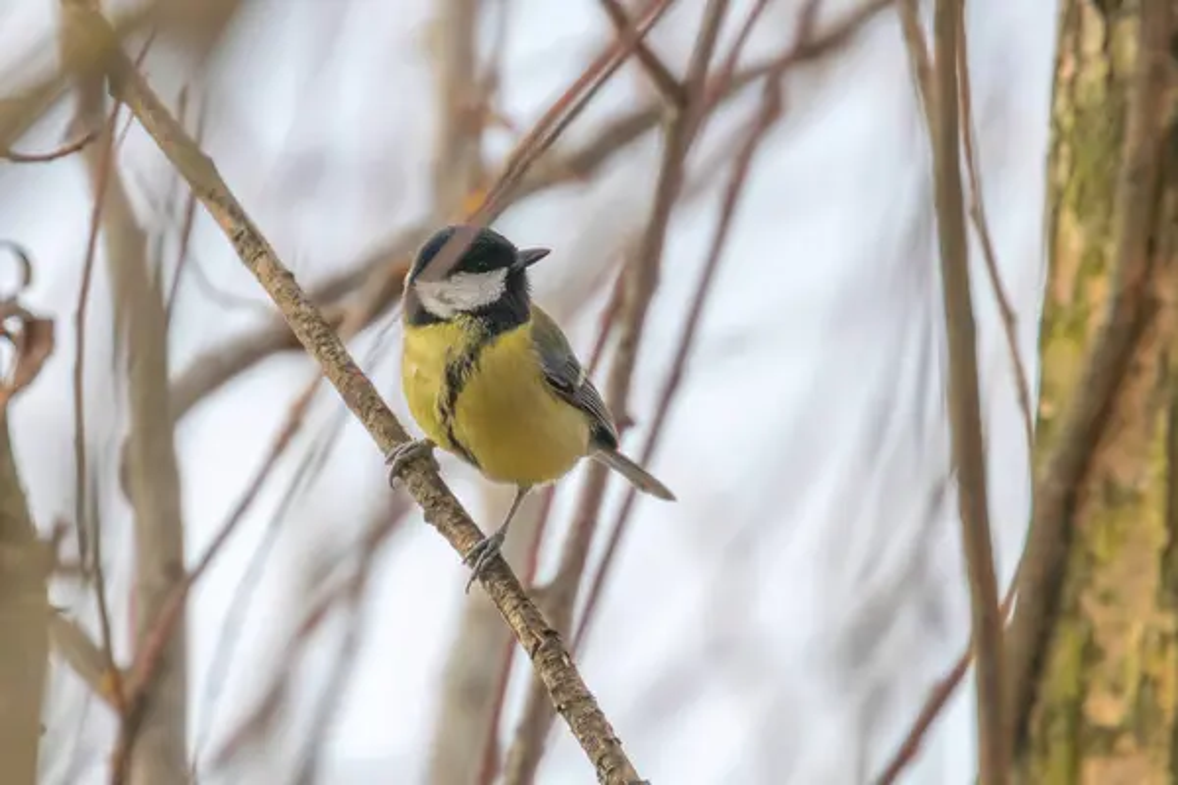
The true width of the bird seen at (499, 377) is 6.5 cm.
The bird seen at (499, 377) is at a depth of 68.4 cm.
